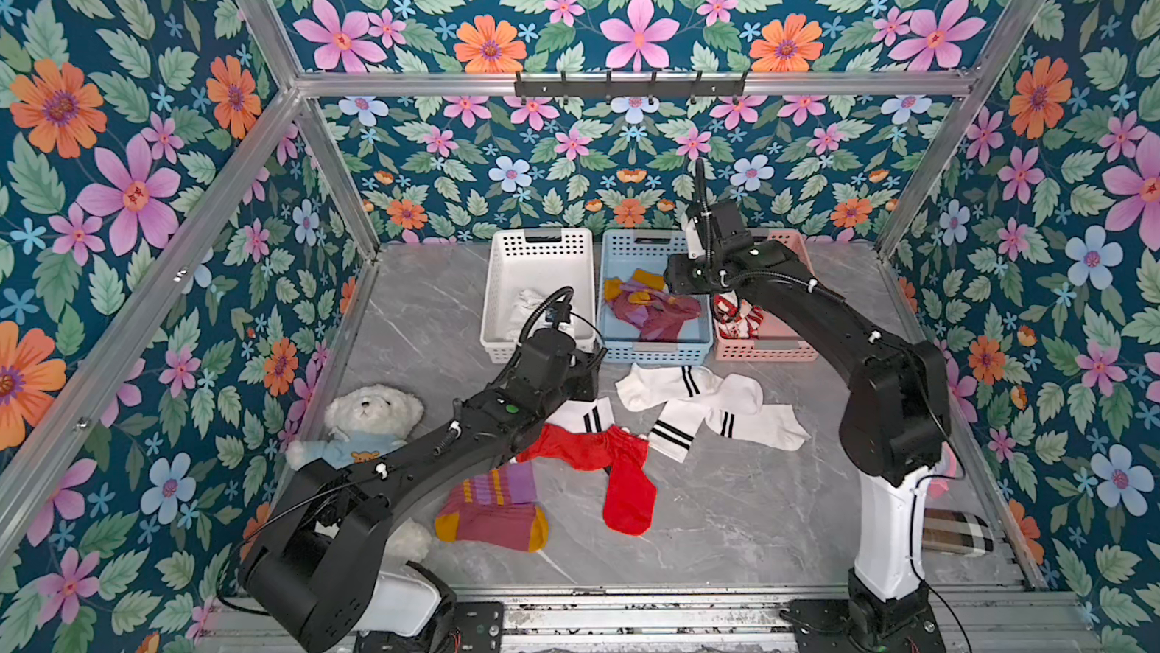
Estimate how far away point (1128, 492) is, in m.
0.70
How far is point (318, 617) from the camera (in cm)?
41.7
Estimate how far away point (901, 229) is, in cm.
120.3
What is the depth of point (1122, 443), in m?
0.71
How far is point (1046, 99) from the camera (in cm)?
82.7
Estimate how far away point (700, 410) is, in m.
0.96
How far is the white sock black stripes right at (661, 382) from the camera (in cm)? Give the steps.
Edge pixels: (617, 393), (705, 370)
True size ≈ 16.8 cm
Size in pixels = √((705 - 617)² + (393 - 370)²) = 91 px
Focal length ≈ 540 px
Depth = focal length × true size / size in pixels = 540 × 16.8 / 91 = 99.7 cm
